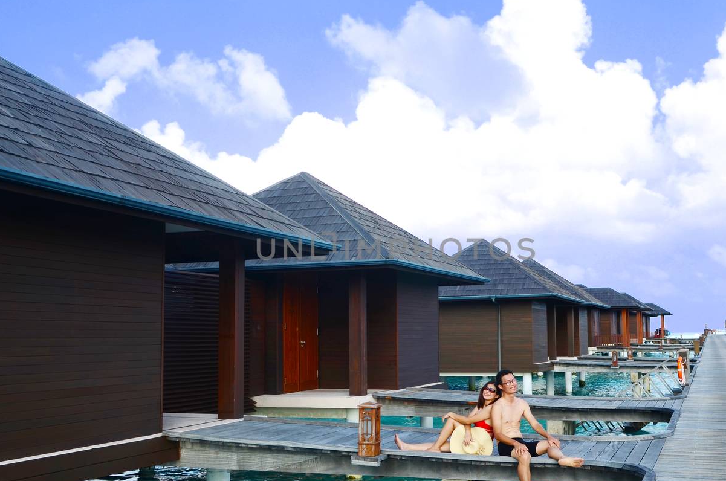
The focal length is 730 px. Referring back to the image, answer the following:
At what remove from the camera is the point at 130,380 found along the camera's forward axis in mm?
10120

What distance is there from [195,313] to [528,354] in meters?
18.1

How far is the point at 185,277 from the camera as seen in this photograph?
14553 mm

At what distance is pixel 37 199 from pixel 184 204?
2012mm

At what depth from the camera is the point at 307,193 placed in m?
19.7

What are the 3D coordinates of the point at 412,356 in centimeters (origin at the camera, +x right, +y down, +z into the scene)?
(128, 298, 1872)

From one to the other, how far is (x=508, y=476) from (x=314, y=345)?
9808 millimetres

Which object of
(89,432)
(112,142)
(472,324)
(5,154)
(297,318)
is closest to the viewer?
(5,154)

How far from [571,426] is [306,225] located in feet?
25.5

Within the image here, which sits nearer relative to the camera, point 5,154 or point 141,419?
point 5,154

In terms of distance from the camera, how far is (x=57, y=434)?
897 centimetres

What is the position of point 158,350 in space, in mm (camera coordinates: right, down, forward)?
(-2935, 1583, 10653)

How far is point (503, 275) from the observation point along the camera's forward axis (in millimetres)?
30952

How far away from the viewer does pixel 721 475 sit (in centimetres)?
831

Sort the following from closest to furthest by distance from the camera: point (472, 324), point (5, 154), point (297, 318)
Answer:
point (5, 154), point (297, 318), point (472, 324)

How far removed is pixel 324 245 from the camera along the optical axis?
13165 mm

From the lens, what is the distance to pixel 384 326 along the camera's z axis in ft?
58.6

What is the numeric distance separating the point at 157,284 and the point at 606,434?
718 cm

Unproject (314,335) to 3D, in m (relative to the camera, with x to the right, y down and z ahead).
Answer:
(-1.20, 2.36, 18.27)

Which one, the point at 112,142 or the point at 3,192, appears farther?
the point at 112,142

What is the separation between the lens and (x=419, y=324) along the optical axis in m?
19.4

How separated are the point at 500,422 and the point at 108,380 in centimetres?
515

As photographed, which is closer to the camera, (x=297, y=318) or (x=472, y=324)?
(x=297, y=318)
